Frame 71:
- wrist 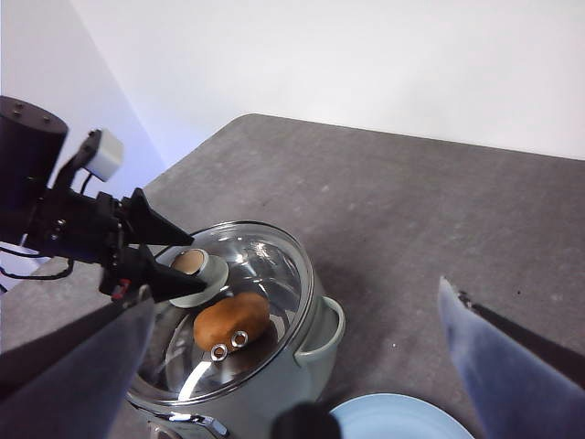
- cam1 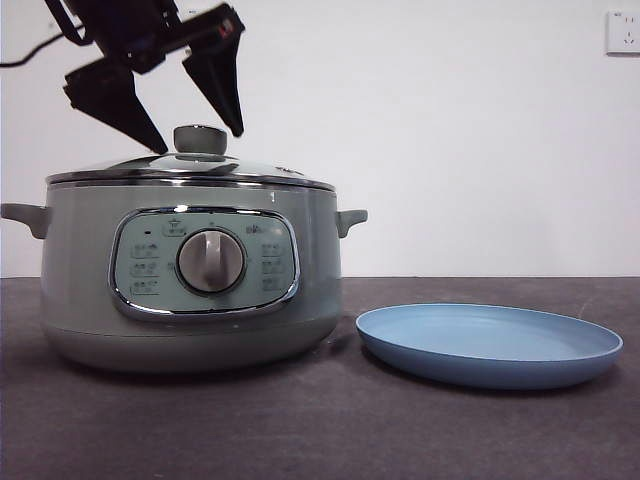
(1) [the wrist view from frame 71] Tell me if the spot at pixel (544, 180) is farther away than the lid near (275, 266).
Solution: Yes.
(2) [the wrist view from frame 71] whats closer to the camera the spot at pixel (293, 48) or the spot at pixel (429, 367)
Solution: The spot at pixel (429, 367).
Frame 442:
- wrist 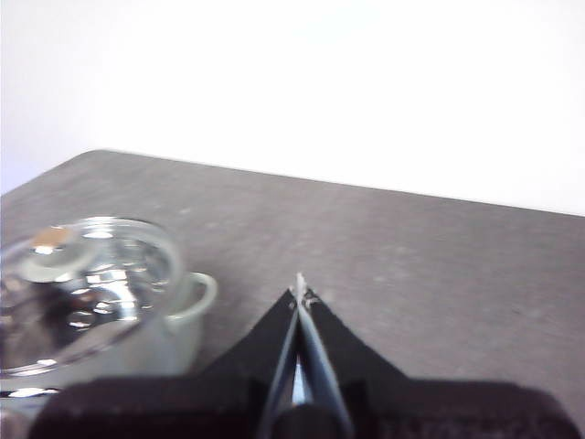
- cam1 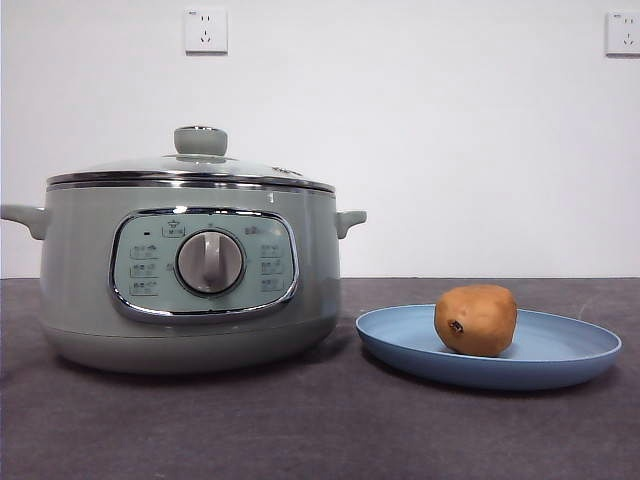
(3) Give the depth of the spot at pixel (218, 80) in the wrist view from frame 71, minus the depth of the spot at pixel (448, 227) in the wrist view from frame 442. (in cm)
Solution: 39.5 cm.
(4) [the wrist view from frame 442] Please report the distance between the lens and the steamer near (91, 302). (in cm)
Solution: Roughly 54.1 cm.
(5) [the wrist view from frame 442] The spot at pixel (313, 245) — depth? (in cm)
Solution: Roughly 69.4 cm.
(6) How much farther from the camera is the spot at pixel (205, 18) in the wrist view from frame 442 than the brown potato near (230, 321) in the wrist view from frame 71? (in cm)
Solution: 32.8 cm.
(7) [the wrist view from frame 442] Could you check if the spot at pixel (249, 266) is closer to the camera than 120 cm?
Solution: Yes.
